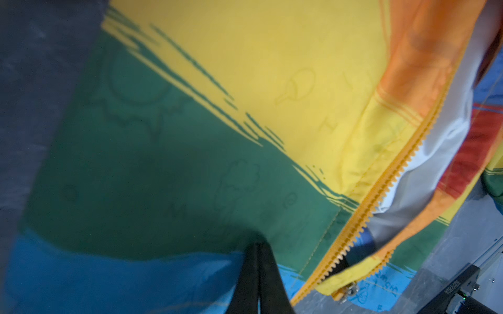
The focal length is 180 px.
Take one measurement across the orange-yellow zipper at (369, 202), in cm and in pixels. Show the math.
Real size ≈ 13.3 cm
Endpoints: (308, 293), (452, 81)
Size in pixels = sqrt((452 - 308)^2 + (293 - 81)^2) = 256 px
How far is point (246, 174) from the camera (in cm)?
7.2
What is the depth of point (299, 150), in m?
0.076
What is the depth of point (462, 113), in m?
0.090
